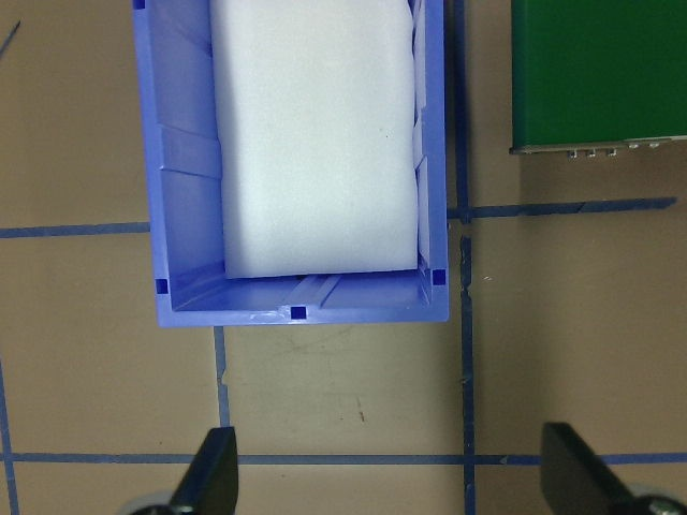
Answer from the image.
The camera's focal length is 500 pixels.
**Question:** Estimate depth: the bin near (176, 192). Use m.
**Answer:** 0.358 meters.

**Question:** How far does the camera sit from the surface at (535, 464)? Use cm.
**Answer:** 46.9 centimeters.

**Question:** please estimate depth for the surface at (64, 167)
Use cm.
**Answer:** 48.5 centimeters.

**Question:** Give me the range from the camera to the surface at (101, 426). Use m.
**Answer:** 0.512 meters.

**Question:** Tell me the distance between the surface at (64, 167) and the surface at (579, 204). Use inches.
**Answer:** 19.1 inches.

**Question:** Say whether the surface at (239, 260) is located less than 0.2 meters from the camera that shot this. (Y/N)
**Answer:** N.

